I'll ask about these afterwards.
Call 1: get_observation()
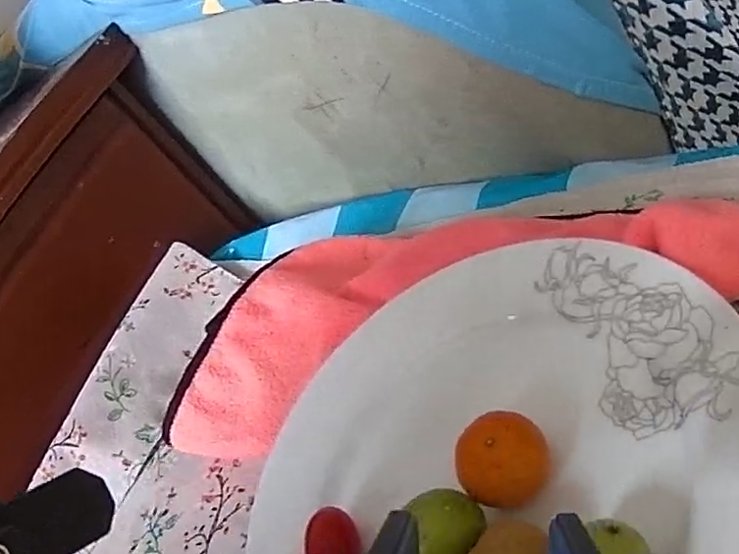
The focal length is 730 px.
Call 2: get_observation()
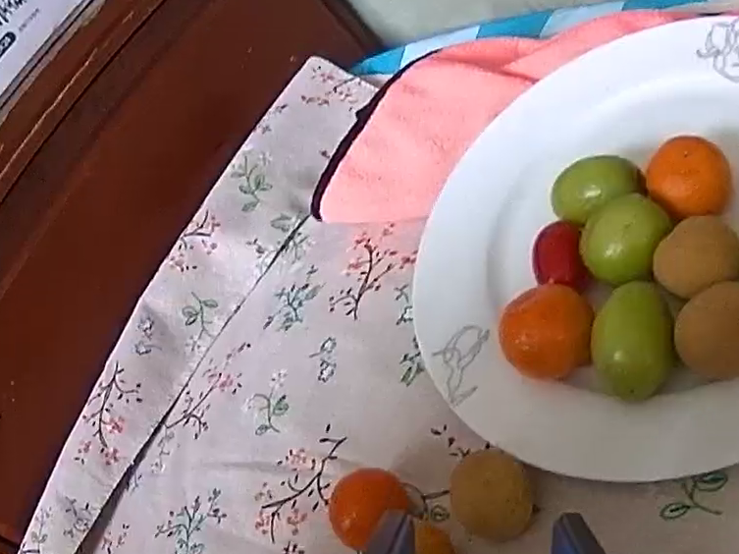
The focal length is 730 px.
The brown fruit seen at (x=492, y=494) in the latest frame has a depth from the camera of 22.1cm.
